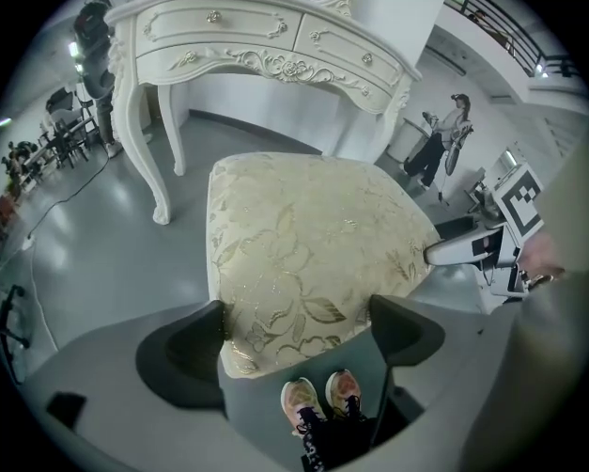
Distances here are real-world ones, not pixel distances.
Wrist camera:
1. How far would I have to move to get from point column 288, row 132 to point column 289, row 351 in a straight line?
roughly 54.5 in
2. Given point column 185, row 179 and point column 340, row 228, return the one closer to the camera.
point column 340, row 228
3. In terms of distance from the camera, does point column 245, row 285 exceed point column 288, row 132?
no
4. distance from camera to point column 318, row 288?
roughly 3.9 in
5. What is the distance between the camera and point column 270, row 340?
roughly 3.3 in
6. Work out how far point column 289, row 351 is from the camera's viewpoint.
roughly 3.3 in
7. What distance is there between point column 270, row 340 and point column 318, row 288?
roughly 2.0 in
